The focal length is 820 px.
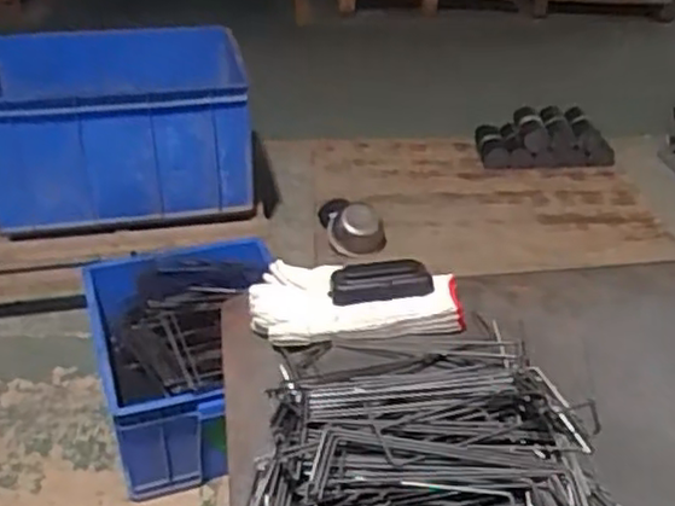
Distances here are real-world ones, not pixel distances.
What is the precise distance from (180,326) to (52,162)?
86.3cm

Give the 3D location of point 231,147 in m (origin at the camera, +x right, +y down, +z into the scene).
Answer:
(-0.278, -0.275, 2.190)

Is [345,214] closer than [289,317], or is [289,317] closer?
[289,317]

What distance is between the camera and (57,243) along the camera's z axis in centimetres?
217.4

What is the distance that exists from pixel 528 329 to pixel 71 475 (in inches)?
44.96

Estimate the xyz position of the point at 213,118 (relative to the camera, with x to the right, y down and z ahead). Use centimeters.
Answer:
(-31.6, -34.1, 213.4)

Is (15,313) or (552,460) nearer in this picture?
(552,460)

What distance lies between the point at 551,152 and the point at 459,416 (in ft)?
6.579

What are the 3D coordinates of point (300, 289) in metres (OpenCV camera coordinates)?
(-0.039, 0.039, 0.870)

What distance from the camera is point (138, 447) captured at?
61.45 inches

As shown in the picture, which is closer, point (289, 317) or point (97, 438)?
point (289, 317)

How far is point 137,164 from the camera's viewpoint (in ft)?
7.377

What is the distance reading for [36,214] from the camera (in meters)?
2.376

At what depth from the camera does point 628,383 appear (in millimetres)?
751

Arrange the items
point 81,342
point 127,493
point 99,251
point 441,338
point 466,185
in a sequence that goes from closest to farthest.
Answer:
point 441,338, point 127,493, point 81,342, point 99,251, point 466,185

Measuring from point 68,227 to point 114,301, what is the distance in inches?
17.61

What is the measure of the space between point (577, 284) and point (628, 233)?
4.481 feet

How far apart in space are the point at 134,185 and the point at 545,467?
72.73 inches

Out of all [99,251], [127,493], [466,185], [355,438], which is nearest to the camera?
[355,438]

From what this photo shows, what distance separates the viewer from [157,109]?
209.3 cm

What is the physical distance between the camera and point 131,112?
83.16 inches

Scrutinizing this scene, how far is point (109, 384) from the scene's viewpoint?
159.6 cm

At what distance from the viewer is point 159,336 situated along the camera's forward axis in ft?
5.361
